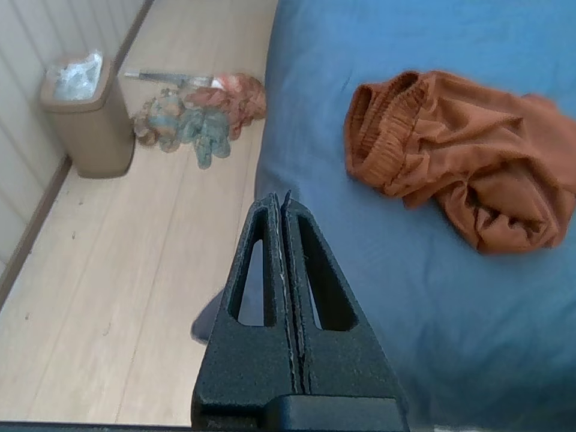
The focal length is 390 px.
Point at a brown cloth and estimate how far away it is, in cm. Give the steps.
Location: (467, 144)
Edge pixels: (361, 86), (573, 210)
Size in pixels = sqrt((573 - 361)^2 + (210 - 86)^2) = 246 px
Actual size ≈ 26.2 cm
Distance = focal length * actual size / size in pixels = 390 * 26.2 / 246 = 41.5 cm
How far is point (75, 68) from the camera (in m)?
1.062
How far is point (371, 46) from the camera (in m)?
0.625
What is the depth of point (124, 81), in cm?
148.9
